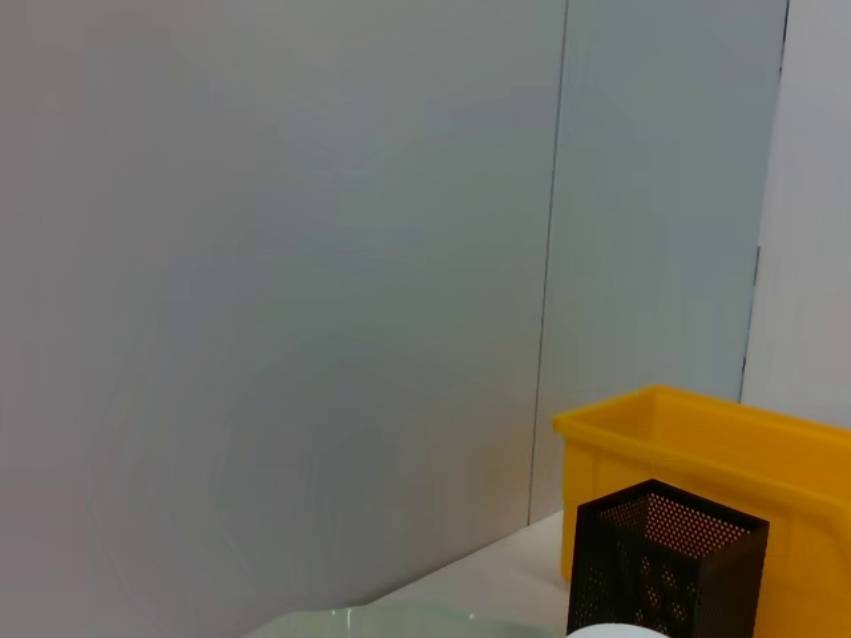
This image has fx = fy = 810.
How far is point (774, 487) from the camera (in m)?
0.447
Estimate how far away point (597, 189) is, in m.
0.660
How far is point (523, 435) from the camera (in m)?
0.638
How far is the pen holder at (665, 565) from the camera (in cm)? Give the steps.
Real size ≈ 9.6 cm
Opposite edges: (574, 553), (762, 568)
Apparent size = sqrt((762 - 574)^2 + (568 - 553)^2) = 189 px
Depth = focal length * real size / apparent size = 810 * 9.6 / 189 = 41.1 cm
